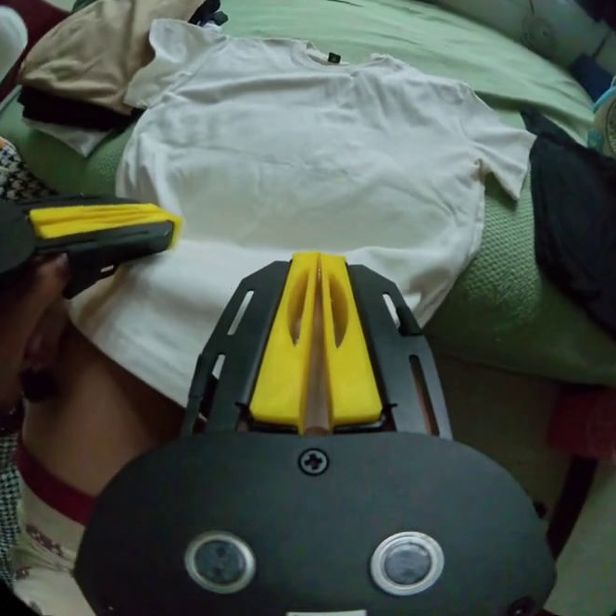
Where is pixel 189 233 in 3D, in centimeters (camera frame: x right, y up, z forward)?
(-15.0, 8.9, 29.8)

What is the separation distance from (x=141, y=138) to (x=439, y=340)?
1.724 ft

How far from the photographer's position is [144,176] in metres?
0.291

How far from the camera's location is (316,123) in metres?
0.300

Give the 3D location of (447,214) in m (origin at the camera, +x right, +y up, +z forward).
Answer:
(0.165, 0.106, 0.264)

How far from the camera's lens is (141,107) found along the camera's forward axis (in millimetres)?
302

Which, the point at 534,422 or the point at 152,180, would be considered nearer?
the point at 152,180

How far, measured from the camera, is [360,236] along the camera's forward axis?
272 millimetres

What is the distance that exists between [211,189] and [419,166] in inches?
10.59

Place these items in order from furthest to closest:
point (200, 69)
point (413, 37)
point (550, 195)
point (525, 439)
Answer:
1. point (525, 439)
2. point (413, 37)
3. point (200, 69)
4. point (550, 195)

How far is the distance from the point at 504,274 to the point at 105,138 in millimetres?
644

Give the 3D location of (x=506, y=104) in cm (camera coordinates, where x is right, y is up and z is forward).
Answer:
(41.2, 40.4, 32.4)

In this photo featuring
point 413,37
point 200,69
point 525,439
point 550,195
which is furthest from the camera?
point 525,439

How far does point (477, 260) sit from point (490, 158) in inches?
7.62

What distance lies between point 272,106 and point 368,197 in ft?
0.709

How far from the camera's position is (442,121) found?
0.304m

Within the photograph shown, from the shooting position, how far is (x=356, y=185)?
0.272 meters

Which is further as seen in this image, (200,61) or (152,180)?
(200,61)

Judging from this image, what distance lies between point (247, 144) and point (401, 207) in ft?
0.710

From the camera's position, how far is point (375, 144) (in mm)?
292

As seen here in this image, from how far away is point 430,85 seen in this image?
309 millimetres

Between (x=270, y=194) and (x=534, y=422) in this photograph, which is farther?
(x=534, y=422)

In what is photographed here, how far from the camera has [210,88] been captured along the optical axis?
1.037ft
